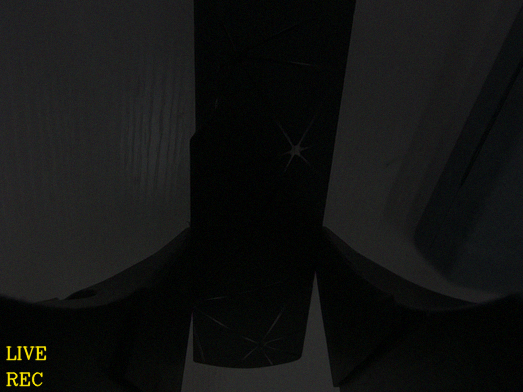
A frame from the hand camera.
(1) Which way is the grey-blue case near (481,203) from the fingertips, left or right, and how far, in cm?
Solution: right 9.2
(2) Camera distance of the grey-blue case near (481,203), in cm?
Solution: 13.0
